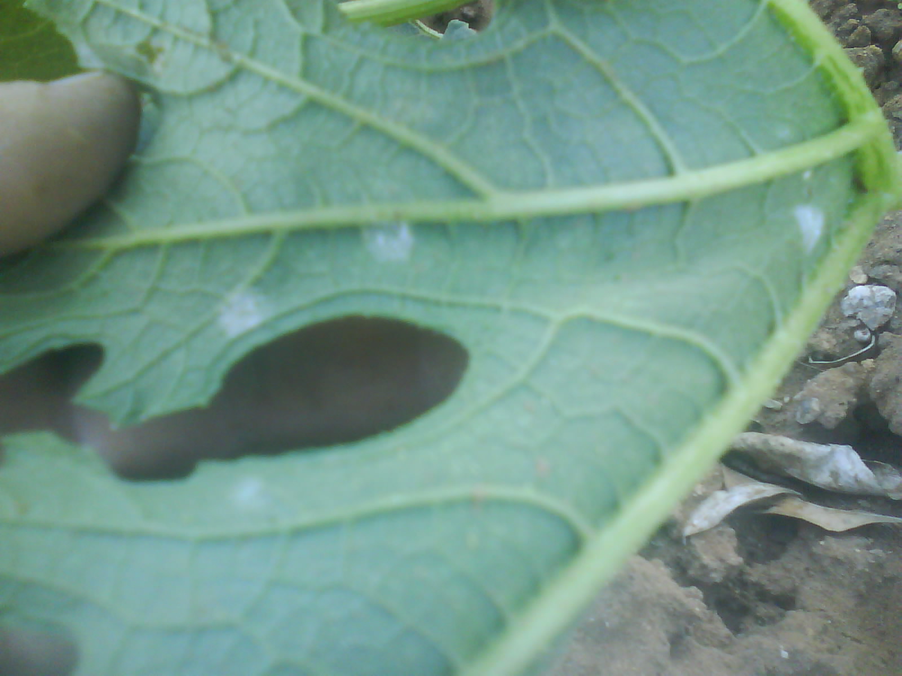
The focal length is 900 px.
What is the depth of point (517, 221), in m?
0.157
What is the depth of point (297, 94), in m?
0.158
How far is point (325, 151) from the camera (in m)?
0.157
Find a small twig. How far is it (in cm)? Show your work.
Position in the image: (848, 355)
Opposite edges: (809, 363), (876, 342)
Apparent size = √((876 - 809)² + (363 - 342)²) = 70 px
Actual size ≈ 1.9 cm
Distance from the camera = focal length × actual size / apparent size = 900 × 1.9 / 70 = 24.4 cm
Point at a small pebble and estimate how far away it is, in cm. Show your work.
Position in the image: (870, 305)
Opposite edges: (840, 303), (895, 306)
Apparent size = √((895 - 840)² + (306 - 303)²) = 55 px
Actual size ≈ 1.5 cm
Distance from the camera = focal length × actual size / apparent size = 900 × 1.5 / 55 = 24.5 cm
